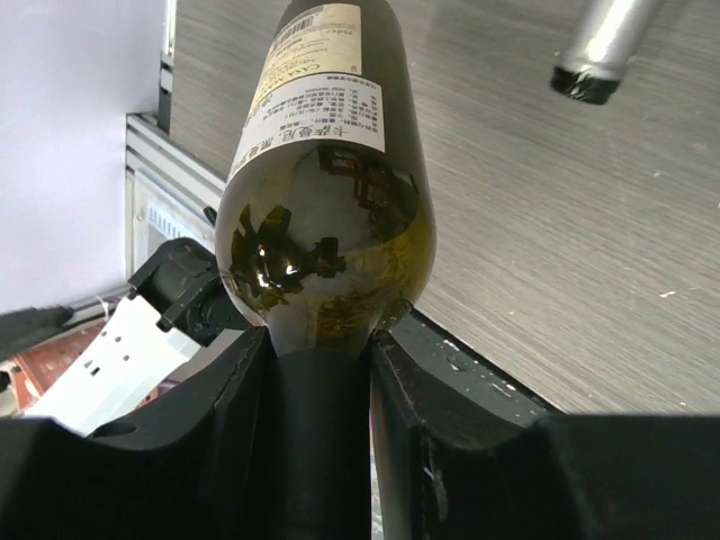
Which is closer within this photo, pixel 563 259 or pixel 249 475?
pixel 249 475

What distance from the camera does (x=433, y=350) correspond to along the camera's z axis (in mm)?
421

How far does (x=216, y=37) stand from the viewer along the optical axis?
1.552 feet

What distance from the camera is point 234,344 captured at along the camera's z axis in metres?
0.120

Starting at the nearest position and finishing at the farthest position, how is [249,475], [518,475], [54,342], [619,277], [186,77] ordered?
[518,475] → [249,475] → [619,277] → [186,77] → [54,342]

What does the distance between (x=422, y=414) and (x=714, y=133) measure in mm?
273

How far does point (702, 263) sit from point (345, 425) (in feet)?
0.871

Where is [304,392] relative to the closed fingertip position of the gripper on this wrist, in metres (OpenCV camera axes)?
(0.000, 0.009, -0.033)

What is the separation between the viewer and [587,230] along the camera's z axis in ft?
1.045

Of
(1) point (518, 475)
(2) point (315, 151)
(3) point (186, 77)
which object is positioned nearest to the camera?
(1) point (518, 475)

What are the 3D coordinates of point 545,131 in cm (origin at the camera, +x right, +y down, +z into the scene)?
(11.6, -8.8, 31.6)

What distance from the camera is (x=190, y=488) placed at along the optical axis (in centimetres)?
6.4

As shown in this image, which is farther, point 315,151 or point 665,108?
point 665,108

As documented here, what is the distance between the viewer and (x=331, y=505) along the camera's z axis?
10.0cm

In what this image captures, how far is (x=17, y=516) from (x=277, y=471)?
77mm

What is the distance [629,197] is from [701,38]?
86 mm

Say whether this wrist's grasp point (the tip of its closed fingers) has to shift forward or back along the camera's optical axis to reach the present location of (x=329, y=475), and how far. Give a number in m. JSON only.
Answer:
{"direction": "back", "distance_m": 0.045}

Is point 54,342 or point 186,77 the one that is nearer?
point 186,77

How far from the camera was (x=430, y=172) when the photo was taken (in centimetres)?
37.4

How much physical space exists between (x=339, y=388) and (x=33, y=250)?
65.9 centimetres

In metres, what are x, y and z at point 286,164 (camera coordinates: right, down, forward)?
(-0.022, -0.031, 0.141)

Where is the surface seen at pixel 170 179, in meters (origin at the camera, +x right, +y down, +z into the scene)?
(-0.237, -0.113, 0.593)

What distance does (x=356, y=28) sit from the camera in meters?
0.208

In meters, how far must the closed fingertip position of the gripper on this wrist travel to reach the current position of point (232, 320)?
0.279

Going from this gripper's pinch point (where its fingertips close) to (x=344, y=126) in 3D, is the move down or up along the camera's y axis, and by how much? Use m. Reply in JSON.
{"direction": "up", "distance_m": 0.064}

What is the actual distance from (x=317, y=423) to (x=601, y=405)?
11.84 inches

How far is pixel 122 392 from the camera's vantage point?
0.368 metres
